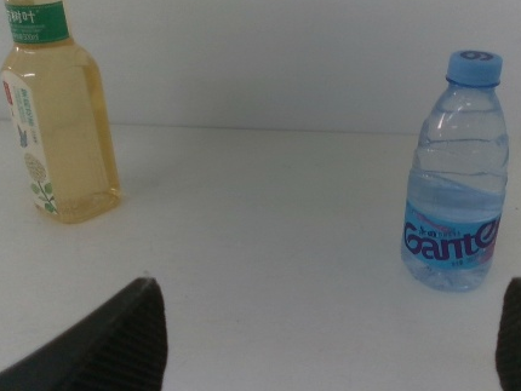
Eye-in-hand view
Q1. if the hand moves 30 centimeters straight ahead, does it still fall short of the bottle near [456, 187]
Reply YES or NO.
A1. NO

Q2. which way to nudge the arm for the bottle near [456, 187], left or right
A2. right

